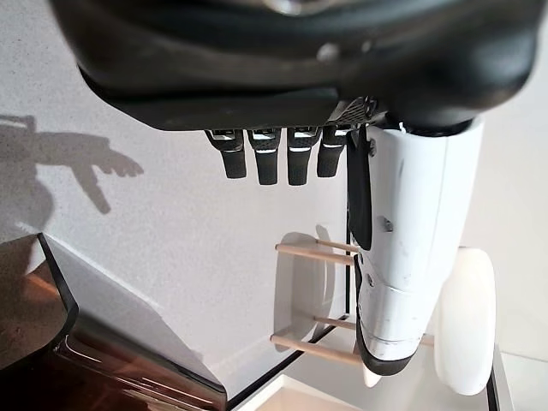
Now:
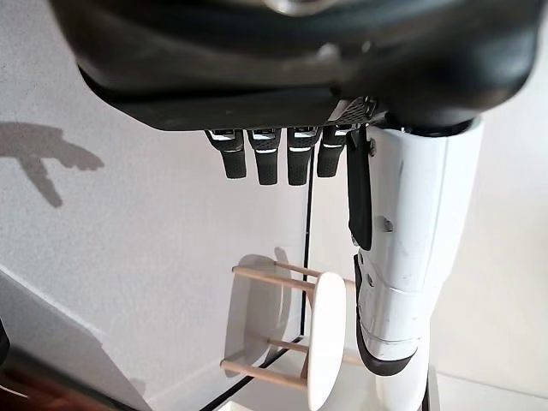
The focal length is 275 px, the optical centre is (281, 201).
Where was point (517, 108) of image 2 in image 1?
out of view
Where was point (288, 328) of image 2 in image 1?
[334, 305]
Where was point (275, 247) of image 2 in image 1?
[316, 225]
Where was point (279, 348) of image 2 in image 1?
[326, 325]
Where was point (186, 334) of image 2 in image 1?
[236, 309]
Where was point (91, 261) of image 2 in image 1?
[144, 238]
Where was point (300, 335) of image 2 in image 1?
[345, 313]
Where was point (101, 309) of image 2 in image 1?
[157, 284]
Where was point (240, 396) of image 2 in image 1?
[291, 370]
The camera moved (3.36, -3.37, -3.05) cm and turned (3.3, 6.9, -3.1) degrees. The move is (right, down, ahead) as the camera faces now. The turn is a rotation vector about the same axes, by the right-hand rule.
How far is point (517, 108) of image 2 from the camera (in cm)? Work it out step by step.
In image 1: out of view, so can't triangulate
Depth by eye ≈ 111.0 cm
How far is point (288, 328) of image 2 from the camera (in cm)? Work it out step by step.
In image 1: (334, 305)
Lens distortion: small
Without the rotation = (334, 305) rotated by (-3.3, -6.9, 3.1) degrees = (295, 324)
Shift in x = 295 - 288 = 7 px, too small to triangulate
Depth by eye ≈ 146.6 cm
